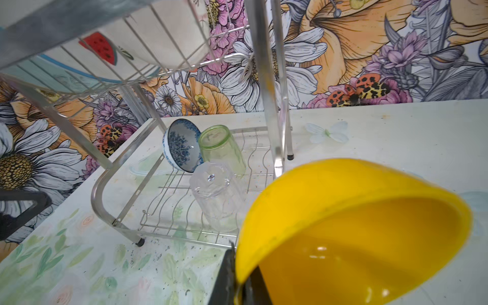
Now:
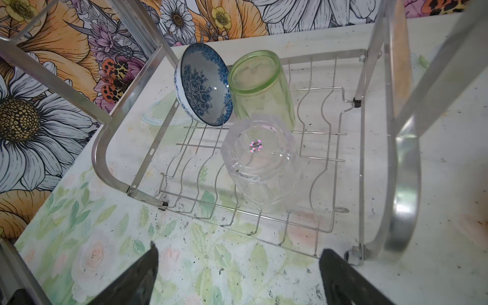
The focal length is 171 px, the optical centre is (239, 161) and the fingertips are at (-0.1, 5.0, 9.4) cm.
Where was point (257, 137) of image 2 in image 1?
[212, 173]
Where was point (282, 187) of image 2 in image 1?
[227, 204]
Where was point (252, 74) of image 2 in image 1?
[213, 138]
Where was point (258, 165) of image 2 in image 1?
[211, 188]
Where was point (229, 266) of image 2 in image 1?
[194, 286]
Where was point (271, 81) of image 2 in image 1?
[223, 142]
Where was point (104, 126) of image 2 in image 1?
[106, 170]
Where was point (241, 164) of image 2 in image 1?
[201, 188]
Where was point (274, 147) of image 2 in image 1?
[221, 177]
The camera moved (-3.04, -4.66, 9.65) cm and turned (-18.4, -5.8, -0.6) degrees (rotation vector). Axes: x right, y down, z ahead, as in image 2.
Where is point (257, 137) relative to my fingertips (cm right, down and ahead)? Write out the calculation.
Same point in image 1: (212, 173)
Lens distortion: small
Without the rotation = (212, 173) rotated by (18.4, 5.8, 0.6) degrees = (229, 117)
Parallax in x = 229 - 257 = -28 px
Pixels from centre = 229 - 239 = -10 px
Depth = (focal length * move right - pixels from centre * move ahead) / parallax = (171 * (-3.04) - (-10) * 9.65) / (-28) = (-519.84 - (-96.5)) / (-28) = -423.34 / (-28) = 15.1 cm
Right of the camera ~ 1.6 cm
Down from the camera ~ -1.9 cm
Offset = (right, down, depth) - fingertips = (1.6, -1.9, 15.1) - (-0.1, 5.0, 9.4) = (1.7, -6.9, 5.7) cm
If I closed now, would that point be between the fingertips? no
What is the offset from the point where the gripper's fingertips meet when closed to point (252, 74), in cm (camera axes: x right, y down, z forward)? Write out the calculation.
Same point in image 1: (213, 138)
Lens distortion: small
Without the rotation = (213, 138) rotated by (18.4, 5.8, 0.6) degrees = (229, 78)
Parallax in x = 229 - 252 = -23 px
Pixels from centre = 229 - 239 = -10 px
Depth = (focal length * move right - pixels from centre * move ahead) / parallax = (171 * (-3.04) - (-10) * 9.65) / (-23) = (-519.84 - (-96.5)) / (-23) = -423.34 / (-23) = 18.4 cm
Right of the camera ~ 1.4 cm
Down from the camera ~ -8.7 cm
Offset = (right, down, depth) - fingertips = (1.4, -8.7, 18.4) - (-0.1, 5.0, 9.4) = (1.5, -13.7, 9.0) cm
If I closed now, would that point be between the fingertips? no
